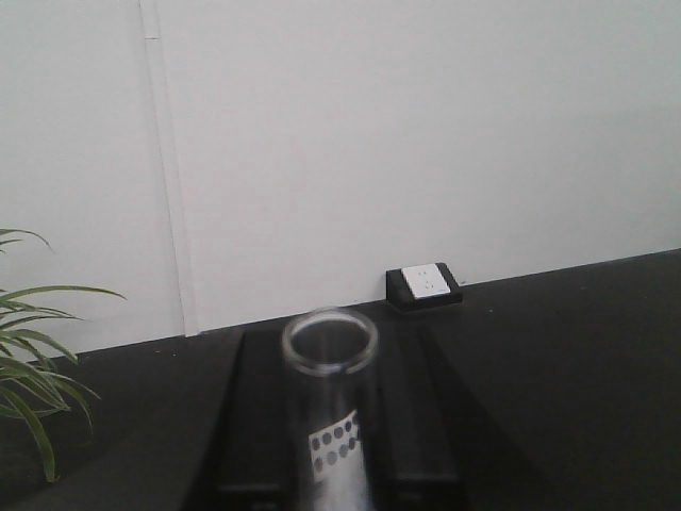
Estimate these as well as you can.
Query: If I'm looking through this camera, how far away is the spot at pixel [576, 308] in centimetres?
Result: 108.3 cm
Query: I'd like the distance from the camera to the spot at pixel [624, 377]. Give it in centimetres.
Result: 82.9 cm
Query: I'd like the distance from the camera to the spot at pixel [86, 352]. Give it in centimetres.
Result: 99.7 cm
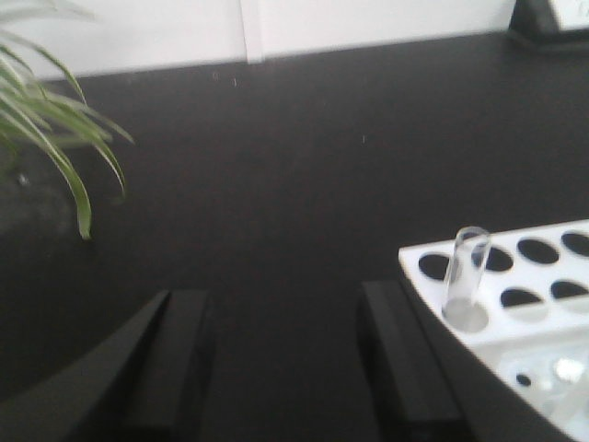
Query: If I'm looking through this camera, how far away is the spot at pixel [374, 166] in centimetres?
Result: 50.0 cm
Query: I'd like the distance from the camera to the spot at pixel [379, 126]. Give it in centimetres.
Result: 55.9 cm
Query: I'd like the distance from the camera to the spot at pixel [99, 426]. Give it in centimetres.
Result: 6.7 cm
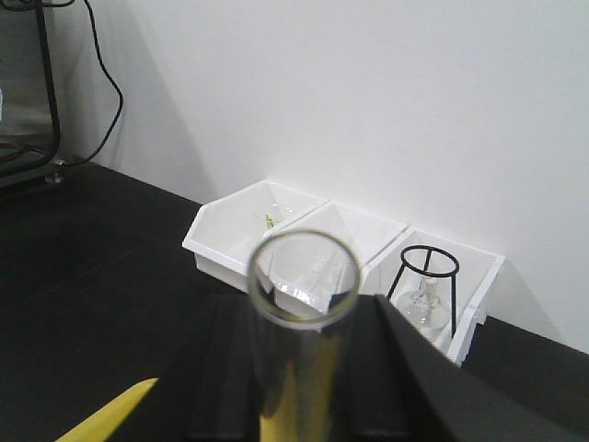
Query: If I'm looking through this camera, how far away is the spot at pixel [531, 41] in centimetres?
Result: 60.7 cm
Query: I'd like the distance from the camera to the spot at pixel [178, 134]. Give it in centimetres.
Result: 105.2 cm
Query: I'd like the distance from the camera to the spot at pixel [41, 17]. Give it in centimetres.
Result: 97.7 cm
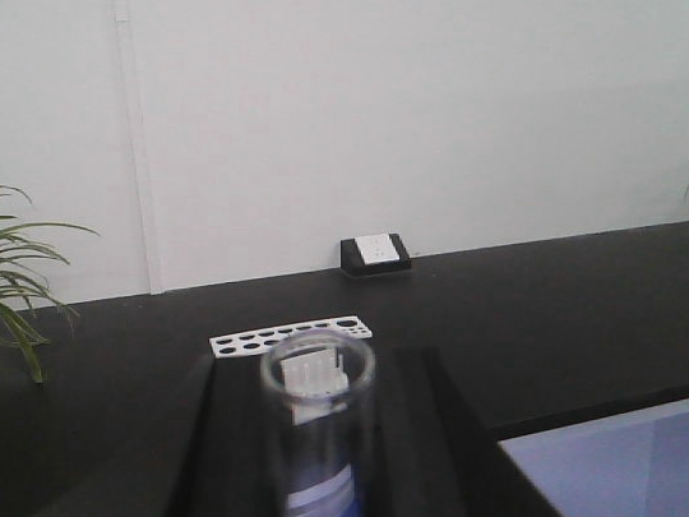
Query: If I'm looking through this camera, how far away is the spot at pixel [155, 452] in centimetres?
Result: 8.5 cm
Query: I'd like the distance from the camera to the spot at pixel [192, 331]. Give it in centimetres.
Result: 114.0 cm
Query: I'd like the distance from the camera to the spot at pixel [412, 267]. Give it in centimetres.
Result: 147.3 cm
